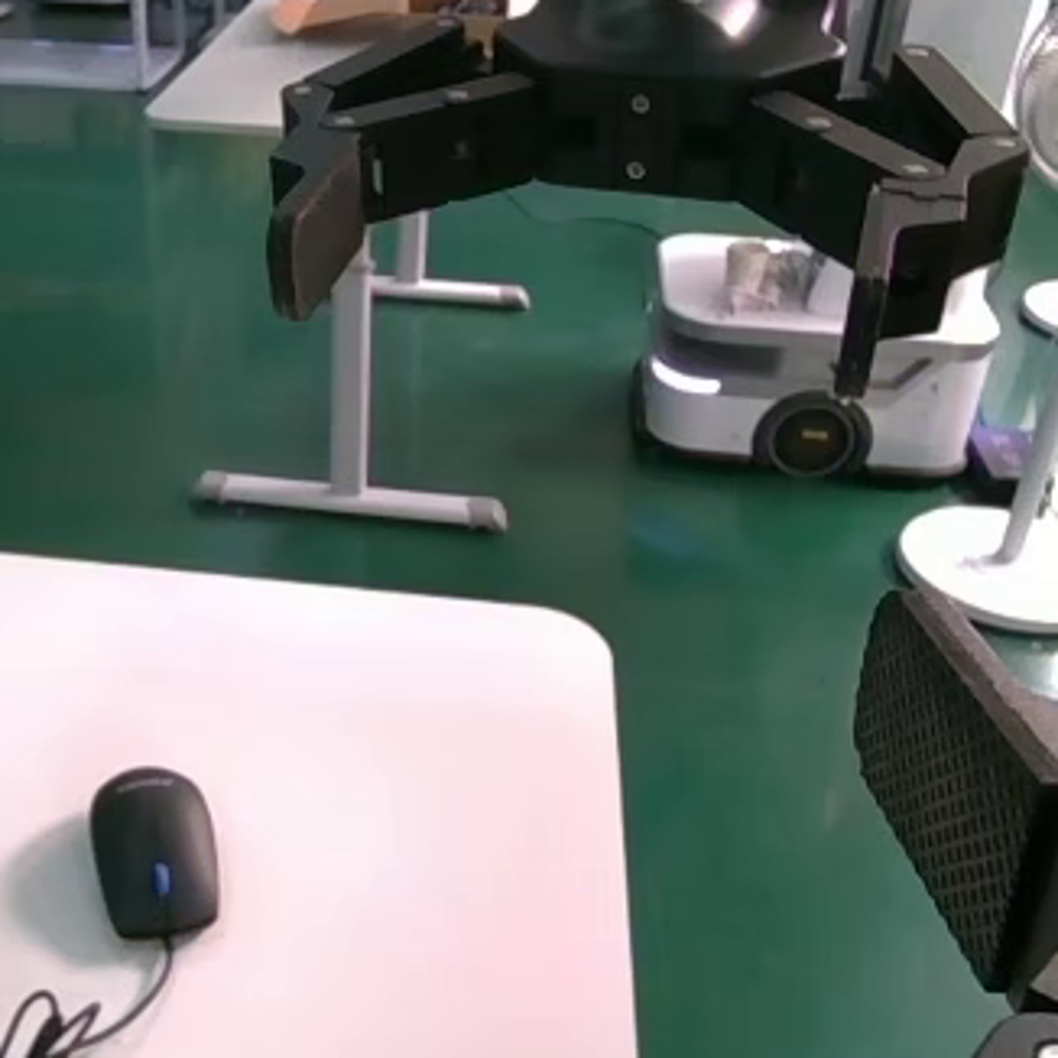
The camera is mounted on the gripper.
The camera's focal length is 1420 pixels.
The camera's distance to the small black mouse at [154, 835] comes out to 62.5 centimeters.
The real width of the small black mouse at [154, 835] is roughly 5.3 centimeters.
